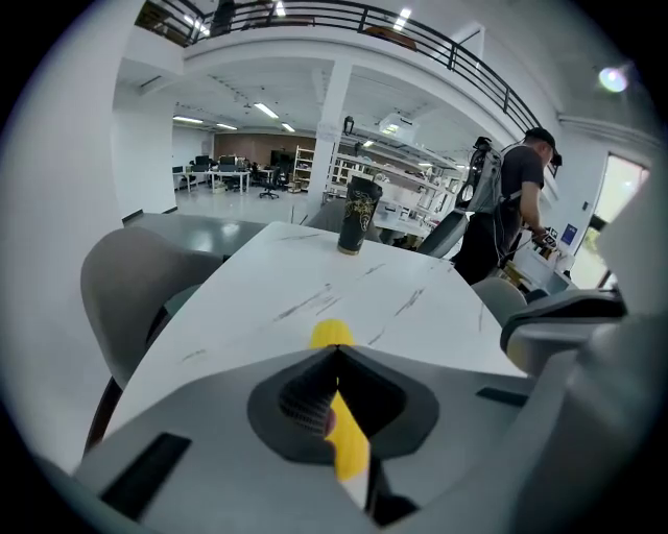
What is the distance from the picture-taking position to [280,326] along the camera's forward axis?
210 mm

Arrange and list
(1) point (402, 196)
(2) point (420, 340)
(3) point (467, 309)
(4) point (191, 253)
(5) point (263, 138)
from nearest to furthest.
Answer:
(2) point (420, 340)
(3) point (467, 309)
(4) point (191, 253)
(1) point (402, 196)
(5) point (263, 138)

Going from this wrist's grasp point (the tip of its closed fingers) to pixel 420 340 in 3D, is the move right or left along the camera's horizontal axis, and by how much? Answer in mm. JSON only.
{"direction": "right", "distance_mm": 139}

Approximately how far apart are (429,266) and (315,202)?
5.944ft

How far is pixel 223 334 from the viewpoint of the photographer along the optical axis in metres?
0.177

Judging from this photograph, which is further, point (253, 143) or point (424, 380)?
point (253, 143)

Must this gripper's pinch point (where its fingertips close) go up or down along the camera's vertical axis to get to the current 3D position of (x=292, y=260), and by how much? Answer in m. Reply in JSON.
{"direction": "up", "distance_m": 0.070}

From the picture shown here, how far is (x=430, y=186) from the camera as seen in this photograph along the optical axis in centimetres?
193.9

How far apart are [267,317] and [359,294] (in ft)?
0.567

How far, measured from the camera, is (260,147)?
4616 mm

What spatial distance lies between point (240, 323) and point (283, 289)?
0.310ft

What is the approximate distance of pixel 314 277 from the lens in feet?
1.042

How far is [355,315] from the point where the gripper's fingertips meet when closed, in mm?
153

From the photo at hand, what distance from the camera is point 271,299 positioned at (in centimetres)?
24.6

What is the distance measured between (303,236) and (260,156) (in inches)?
253.50

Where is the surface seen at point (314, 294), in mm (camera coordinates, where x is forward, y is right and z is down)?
(279, -35, 49)

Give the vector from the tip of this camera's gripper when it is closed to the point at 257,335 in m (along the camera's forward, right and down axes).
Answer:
(0.081, -0.112, 0.039)

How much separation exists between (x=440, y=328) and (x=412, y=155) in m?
2.947

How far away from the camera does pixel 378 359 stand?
8.3cm

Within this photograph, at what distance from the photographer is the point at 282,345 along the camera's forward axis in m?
0.188

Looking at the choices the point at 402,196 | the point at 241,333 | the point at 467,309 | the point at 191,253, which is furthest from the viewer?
the point at 402,196

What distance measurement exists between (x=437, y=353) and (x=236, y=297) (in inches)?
13.68

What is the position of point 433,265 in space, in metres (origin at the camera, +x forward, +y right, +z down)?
(0.504, 0.351, -0.007)

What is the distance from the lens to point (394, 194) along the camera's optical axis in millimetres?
2079

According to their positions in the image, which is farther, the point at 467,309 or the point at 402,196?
the point at 402,196

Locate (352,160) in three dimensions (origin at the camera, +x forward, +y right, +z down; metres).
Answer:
(1.780, 0.229, -1.377)

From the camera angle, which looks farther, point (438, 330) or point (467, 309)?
point (467, 309)
